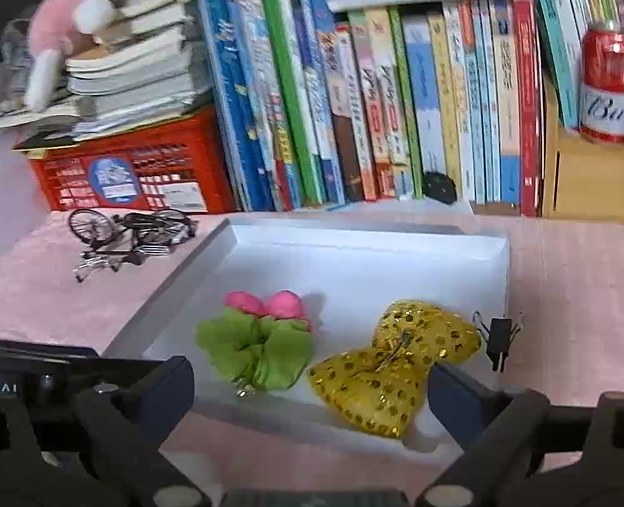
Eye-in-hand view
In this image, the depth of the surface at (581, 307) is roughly 33.8 cm.
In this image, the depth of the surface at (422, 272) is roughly 41.3 cm.
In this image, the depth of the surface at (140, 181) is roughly 59.9 cm.
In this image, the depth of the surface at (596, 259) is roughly 37.9 cm.
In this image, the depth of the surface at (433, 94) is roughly 47.0 cm.
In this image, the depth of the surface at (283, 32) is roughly 45.9 cm.
